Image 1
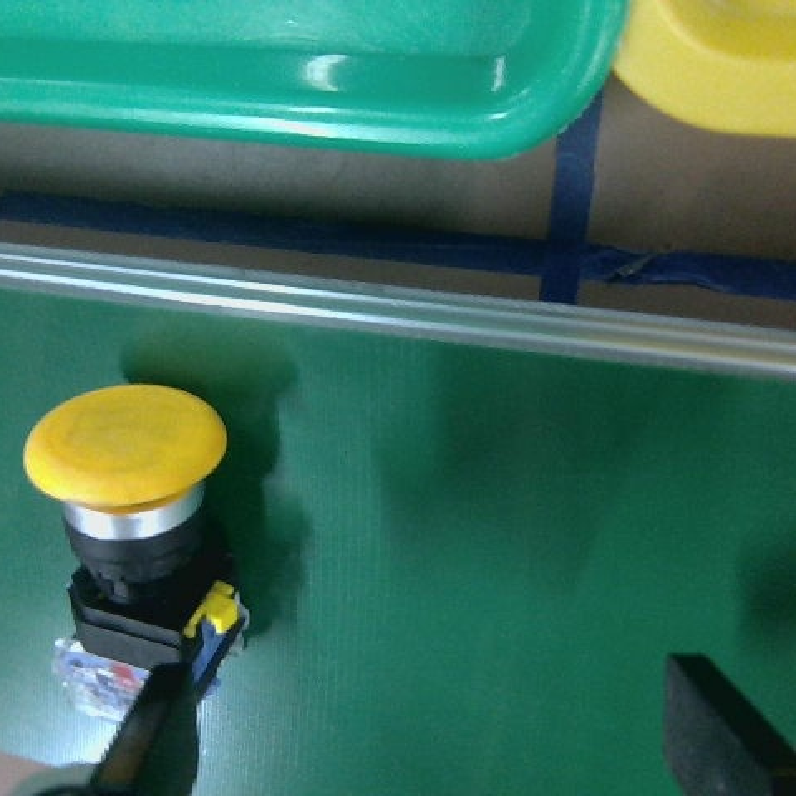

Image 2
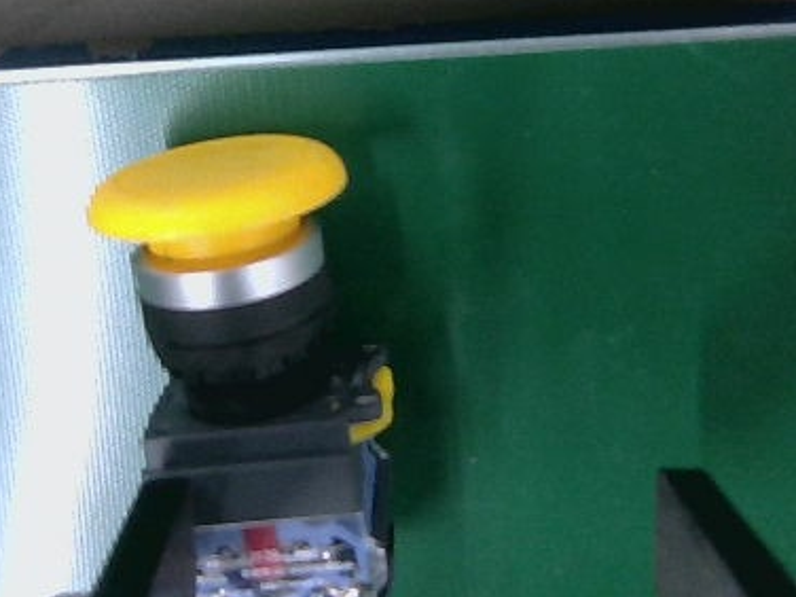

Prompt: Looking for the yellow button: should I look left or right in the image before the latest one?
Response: Left

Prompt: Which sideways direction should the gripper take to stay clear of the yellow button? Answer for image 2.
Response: Right

